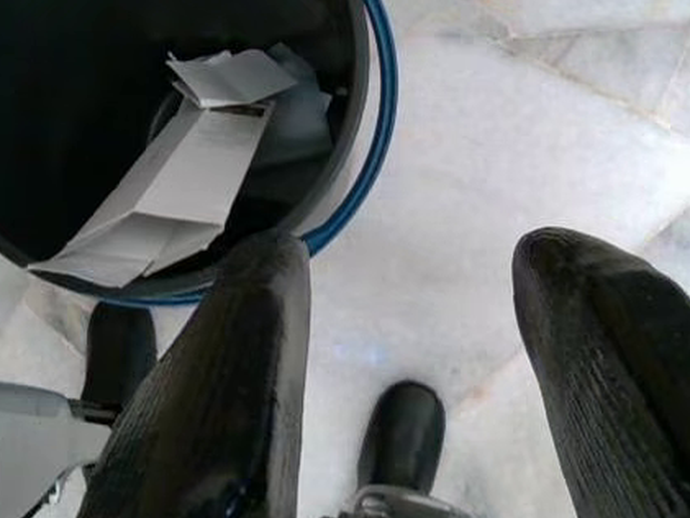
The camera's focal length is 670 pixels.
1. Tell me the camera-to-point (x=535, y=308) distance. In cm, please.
9.2 cm
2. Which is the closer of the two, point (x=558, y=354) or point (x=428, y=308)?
Point (x=558, y=354)
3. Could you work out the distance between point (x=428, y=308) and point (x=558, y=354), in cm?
54.3 cm
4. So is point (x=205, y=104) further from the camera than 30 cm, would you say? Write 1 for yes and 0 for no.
1
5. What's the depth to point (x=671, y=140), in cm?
60.7 cm
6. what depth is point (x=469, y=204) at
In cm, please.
62.1 cm
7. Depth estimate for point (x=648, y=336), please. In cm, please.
6.6 cm
